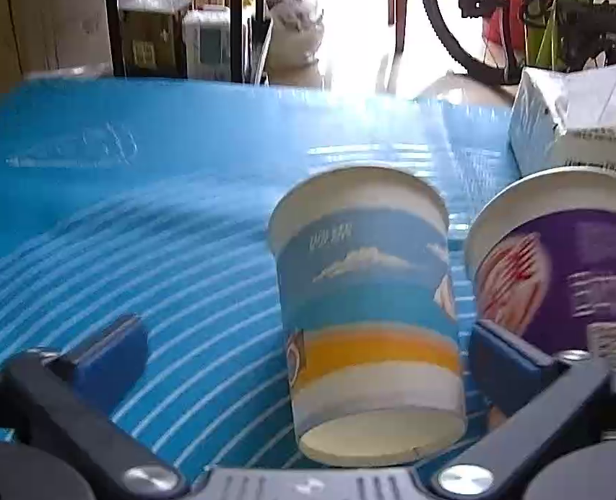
Question: Guess how far the purple paper cup located at <577, 279> is from the lens. (Unit: mm) No need to be exact.
Answer: That's 141 mm.

Question: Guess how far the spot at pixel <487, 290> is from the lens. (Unit: mm) No need to be exact.
Answer: That's 166 mm.

Question: Guess how far the spot at pixel <540, 164> is from the lens. (Unit: mm) No need to be exact.
Answer: That's 274 mm.

